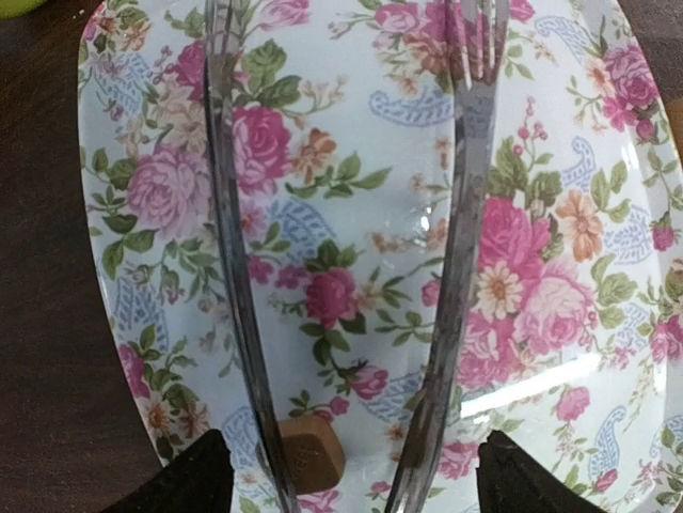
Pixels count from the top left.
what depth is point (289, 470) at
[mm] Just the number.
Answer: 104
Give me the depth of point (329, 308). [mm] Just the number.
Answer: 111
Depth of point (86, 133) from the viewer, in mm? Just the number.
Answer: 97
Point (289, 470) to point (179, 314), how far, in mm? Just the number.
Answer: 64
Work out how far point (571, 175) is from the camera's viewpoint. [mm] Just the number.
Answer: 109
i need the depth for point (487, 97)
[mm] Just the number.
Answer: 108
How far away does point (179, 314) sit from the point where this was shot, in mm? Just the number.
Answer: 112
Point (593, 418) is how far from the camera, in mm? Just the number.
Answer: 112
